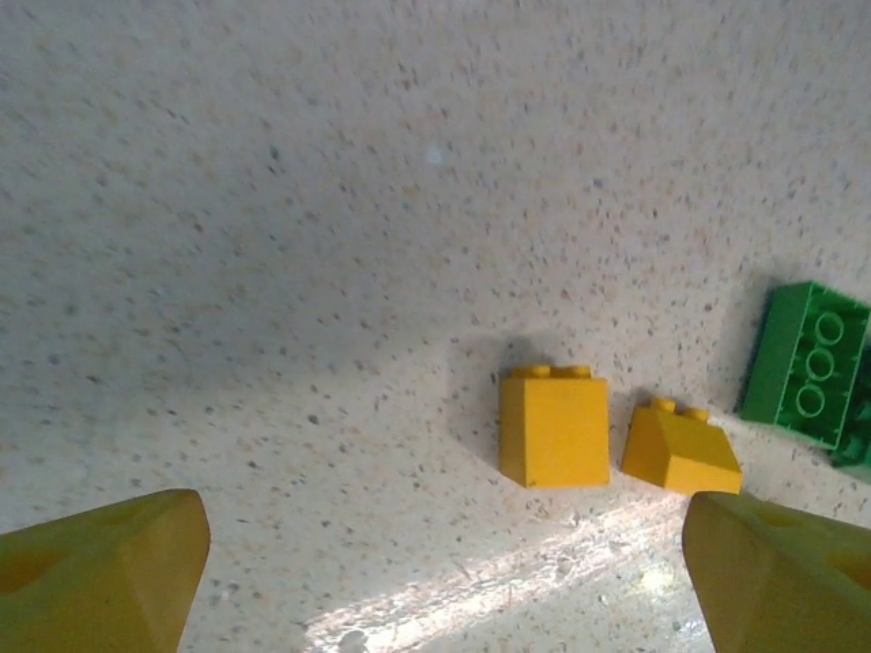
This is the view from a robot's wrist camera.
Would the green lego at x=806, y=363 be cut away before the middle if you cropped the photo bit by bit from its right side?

Yes.

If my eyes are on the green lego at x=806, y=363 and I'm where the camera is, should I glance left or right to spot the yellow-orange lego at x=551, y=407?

Left.

